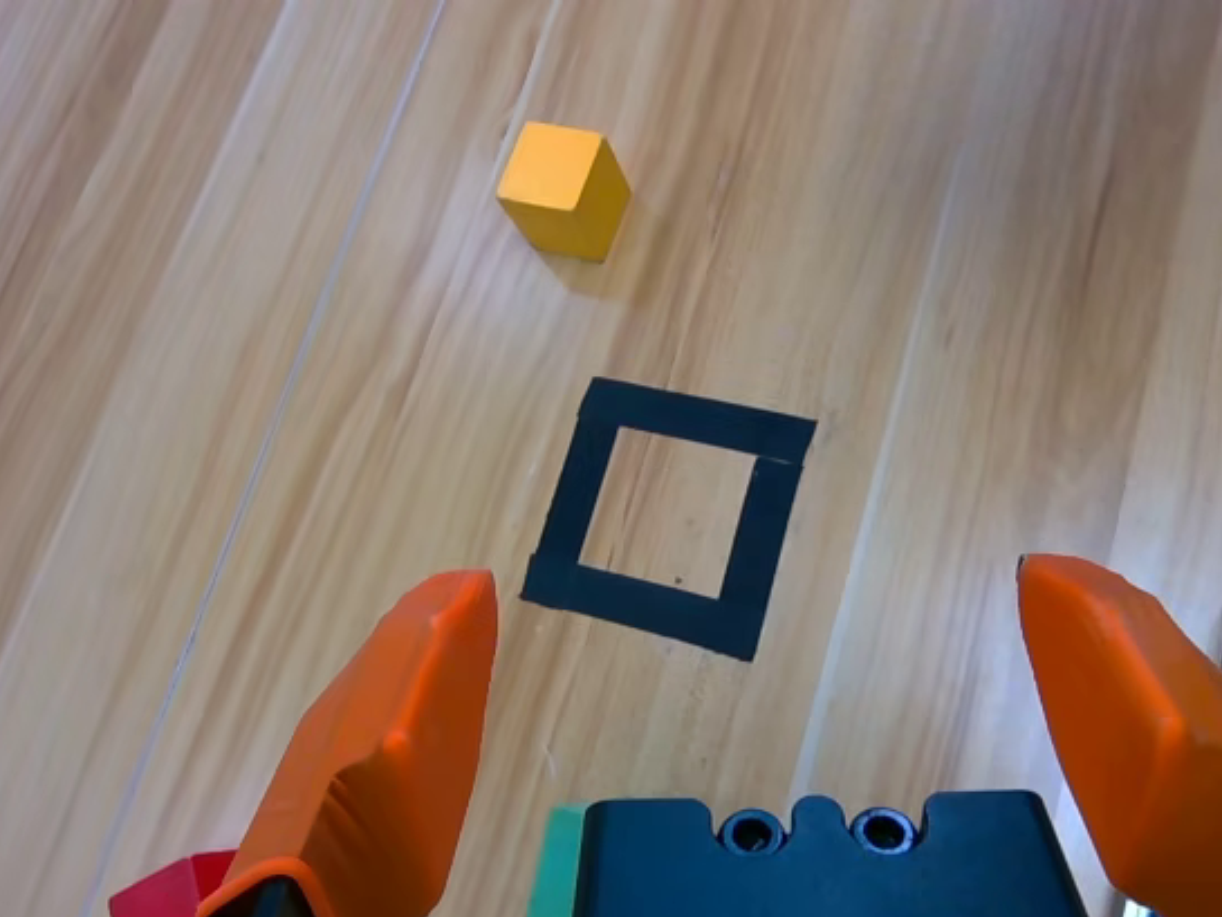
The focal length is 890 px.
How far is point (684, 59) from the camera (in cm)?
42.1
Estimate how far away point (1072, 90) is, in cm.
37.1
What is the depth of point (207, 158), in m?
0.48
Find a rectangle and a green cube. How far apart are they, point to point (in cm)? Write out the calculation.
Rectangle: at (702, 418), depth ≈ 37.4 cm
Green cube: at (554, 871), depth ≈ 30.1 cm
Gap across the image ≈ 17.3 cm
Depth gap = 37.4 − 30.1 = 7.3 cm
Straight-line distance = √(gap across the image² + depth gap²) = √(17.3² + 7.3²) = 18.8 cm
